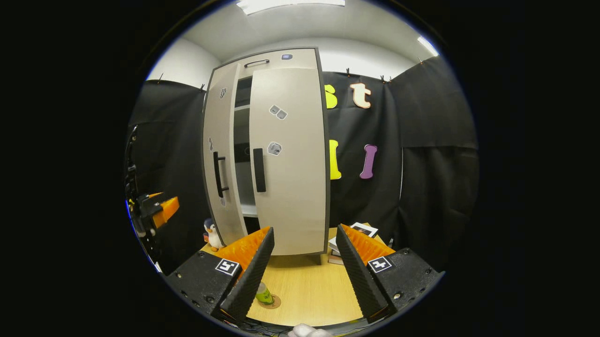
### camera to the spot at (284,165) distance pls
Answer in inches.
The spot at (284,165) sits about 18.2 inches away.

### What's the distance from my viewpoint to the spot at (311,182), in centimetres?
The depth is 47.4 centimetres.

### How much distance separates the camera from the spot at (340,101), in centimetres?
The spot at (340,101) sits about 91.8 centimetres away.

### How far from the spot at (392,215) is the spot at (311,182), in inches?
Looks like 44.3 inches.

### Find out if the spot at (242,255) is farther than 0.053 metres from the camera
Yes

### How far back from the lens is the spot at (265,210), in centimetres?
I'd estimate 49.8 centimetres.

